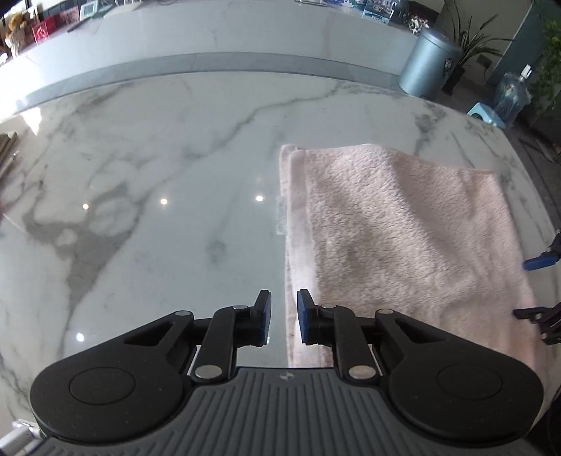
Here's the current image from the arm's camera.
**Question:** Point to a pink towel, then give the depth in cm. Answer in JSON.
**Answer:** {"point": [403, 228], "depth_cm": 23.3}

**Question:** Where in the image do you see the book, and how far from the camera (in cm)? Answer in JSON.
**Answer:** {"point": null, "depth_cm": null}

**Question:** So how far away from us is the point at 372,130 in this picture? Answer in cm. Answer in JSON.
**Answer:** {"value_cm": 30.5}

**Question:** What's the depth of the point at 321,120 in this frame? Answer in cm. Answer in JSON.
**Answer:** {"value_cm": 29.6}

